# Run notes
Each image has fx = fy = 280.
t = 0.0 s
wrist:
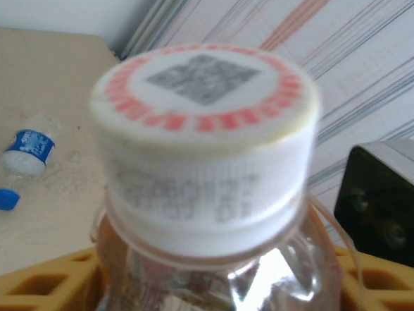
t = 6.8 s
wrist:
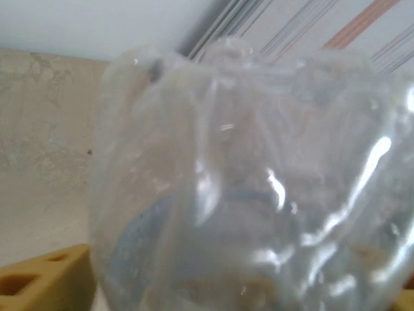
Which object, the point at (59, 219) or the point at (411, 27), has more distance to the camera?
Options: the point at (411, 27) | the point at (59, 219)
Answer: the point at (411, 27)
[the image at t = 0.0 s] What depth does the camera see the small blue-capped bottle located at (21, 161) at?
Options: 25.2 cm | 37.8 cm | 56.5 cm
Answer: 37.8 cm
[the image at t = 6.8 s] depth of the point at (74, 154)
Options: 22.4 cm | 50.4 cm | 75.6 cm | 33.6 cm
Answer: 50.4 cm
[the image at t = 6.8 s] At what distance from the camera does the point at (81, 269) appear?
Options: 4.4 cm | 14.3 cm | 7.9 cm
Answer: 7.9 cm
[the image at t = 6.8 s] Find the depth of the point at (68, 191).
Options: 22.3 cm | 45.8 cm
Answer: 45.8 cm
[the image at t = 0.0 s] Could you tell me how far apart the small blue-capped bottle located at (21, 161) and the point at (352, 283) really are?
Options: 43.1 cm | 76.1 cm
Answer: 43.1 cm
